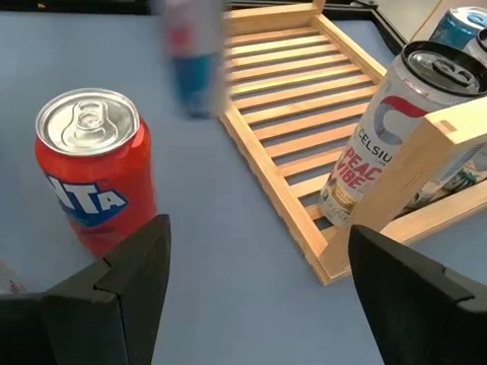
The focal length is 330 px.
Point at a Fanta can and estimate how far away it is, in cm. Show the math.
Pixel: (95, 176)
Edge pixels: (53, 190), (149, 137)
Size in the image = √((149 − 53)² + (190 − 137)²) = 110 px
True size ≈ 6.2 cm
Depth = focal length × true size / size in the image = 330 × 6.2 / 110 = 18.6 cm
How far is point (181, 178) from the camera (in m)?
0.32
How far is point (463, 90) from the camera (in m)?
0.18
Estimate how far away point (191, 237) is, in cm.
28.4
